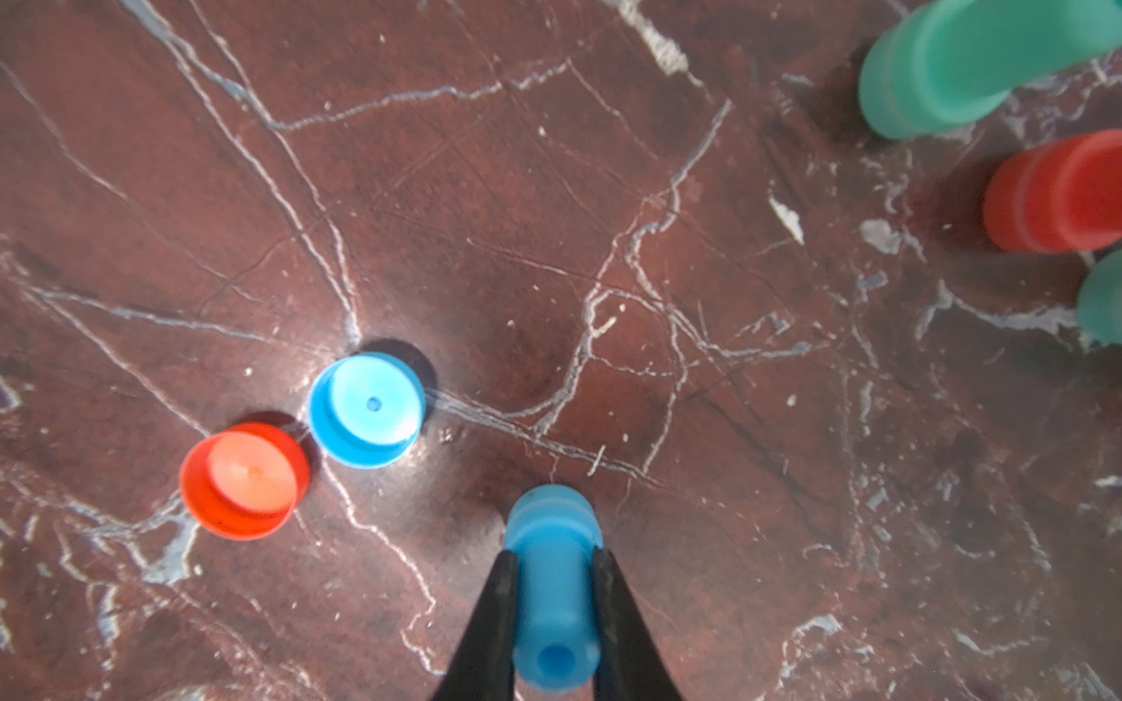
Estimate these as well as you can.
The blue cap near column 368, row 392: how wide? [centimetres] Roughly is fine. Reply in plain English. The real width of the blue cap near column 368, row 392 is roughly 3 cm.
So how far away from us is the red cap near column 243, row 473 in this picture? [centimetres] Roughly is fine. Reply in plain English. The picture puts the red cap near column 243, row 473 at a depth of 10 cm.
